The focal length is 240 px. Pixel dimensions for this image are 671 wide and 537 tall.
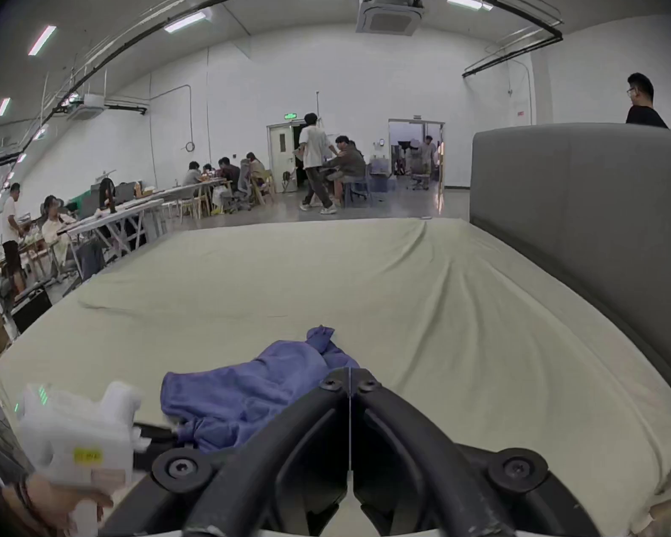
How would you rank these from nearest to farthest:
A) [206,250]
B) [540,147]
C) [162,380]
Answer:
[162,380]
[540,147]
[206,250]

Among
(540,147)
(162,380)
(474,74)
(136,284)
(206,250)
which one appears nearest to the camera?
(162,380)

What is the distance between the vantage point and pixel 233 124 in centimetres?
596.6

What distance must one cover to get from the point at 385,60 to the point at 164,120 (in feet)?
23.75

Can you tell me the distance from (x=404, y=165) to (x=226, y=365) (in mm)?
7515

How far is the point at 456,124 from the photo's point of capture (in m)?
5.74

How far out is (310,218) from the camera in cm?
363.7

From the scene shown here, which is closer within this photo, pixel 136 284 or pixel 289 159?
pixel 136 284

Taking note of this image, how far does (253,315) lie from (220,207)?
478.3cm

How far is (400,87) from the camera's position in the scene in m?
5.43

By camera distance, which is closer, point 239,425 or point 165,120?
point 239,425

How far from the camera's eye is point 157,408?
28.7cm

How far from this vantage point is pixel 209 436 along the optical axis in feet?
0.78

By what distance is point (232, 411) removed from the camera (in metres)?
0.29

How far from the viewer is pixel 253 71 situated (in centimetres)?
527.9

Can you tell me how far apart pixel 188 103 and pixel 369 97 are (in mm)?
5666

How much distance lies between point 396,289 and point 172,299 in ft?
2.13

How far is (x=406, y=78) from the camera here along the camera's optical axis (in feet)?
17.32

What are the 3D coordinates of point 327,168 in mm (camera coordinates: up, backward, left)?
(1759, -4021, 147)

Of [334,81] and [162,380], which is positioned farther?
[334,81]

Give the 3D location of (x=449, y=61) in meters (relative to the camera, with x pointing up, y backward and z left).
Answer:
(6.177, -4.860, -3.308)

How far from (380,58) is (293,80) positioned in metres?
2.55

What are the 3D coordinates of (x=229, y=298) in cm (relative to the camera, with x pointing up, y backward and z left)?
(-8.0, -61.3, 28.6)
